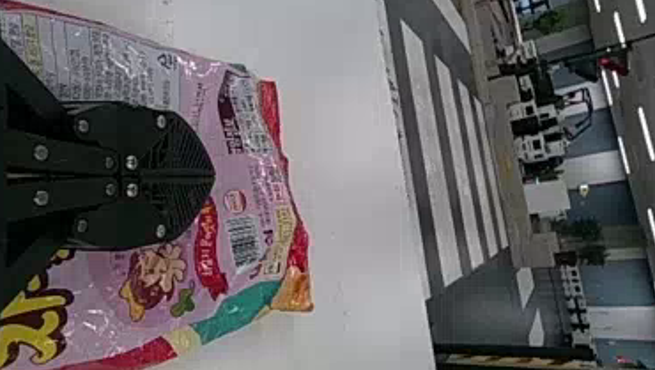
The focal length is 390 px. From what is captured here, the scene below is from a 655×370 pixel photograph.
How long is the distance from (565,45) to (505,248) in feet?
37.317

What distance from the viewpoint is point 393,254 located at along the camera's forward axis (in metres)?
0.488

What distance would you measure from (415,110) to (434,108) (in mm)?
592

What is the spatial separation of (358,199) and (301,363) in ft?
0.621

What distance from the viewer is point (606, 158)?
1248.1cm

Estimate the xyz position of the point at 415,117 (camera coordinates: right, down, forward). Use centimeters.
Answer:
(70.7, -54.6, 309.1)

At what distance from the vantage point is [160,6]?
0.847ft

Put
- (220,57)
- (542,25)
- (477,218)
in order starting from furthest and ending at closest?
(542,25), (477,218), (220,57)

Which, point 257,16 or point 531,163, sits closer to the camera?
point 257,16

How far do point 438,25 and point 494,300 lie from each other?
322.8cm

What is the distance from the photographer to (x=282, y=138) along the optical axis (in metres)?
0.343

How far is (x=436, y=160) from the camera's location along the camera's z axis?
133.64 inches

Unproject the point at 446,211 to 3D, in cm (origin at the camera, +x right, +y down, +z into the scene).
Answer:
(104.4, 23.0, 336.6)

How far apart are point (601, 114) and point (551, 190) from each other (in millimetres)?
6937

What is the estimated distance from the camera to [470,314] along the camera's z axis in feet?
11.276

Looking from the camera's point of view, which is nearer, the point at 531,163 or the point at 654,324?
the point at 531,163

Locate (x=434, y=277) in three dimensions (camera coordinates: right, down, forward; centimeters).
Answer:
(77.9, 66.9, 281.2)

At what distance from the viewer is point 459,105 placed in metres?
4.656

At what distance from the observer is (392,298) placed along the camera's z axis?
0.463m

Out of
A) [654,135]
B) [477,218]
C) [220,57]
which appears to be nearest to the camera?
[220,57]

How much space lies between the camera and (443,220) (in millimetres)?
3249

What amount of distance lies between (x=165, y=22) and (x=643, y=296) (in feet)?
51.968

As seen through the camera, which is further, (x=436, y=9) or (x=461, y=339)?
(x=436, y=9)
